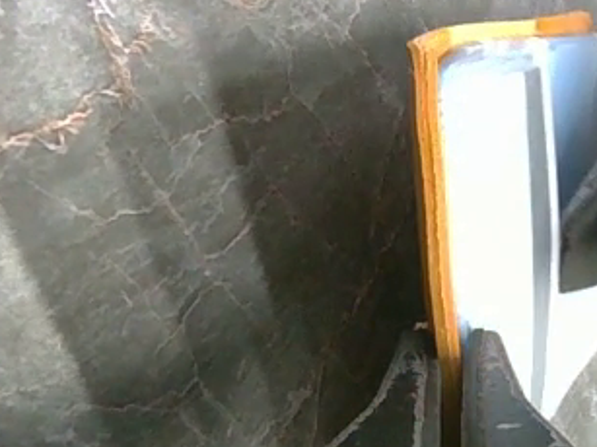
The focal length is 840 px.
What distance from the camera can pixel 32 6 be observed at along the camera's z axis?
0.127m

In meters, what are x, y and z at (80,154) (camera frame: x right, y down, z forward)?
(-0.031, -0.010, 0.131)

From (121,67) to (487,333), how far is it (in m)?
0.071

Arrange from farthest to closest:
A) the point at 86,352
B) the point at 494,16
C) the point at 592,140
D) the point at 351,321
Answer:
the point at 494,16, the point at 592,140, the point at 351,321, the point at 86,352

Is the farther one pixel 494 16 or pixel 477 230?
pixel 494 16

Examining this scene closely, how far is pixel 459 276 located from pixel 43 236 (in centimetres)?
6.4

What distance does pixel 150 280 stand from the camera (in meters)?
0.137

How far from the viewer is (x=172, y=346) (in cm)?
13.9

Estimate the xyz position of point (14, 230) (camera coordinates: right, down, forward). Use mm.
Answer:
(-37, 1, 122)

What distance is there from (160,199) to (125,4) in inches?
1.21

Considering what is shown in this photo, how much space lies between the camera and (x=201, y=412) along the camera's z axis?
0.463 ft

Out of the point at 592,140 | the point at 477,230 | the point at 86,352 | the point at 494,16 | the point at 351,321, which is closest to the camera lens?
the point at 86,352

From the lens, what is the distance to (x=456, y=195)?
0.461 ft

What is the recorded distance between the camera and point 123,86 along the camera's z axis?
13.8 cm

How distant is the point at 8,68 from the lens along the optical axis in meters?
0.124

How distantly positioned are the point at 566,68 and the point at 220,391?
106 mm

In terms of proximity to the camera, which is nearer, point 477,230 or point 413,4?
point 477,230

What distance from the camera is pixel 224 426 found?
0.145 metres

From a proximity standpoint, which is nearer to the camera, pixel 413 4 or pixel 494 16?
pixel 413 4

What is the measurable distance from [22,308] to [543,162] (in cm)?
10.4

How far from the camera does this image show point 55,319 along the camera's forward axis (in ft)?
0.407

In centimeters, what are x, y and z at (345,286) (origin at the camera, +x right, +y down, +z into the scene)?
(1.0, 1.3, 17.3)

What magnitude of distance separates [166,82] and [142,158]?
1.4 centimetres
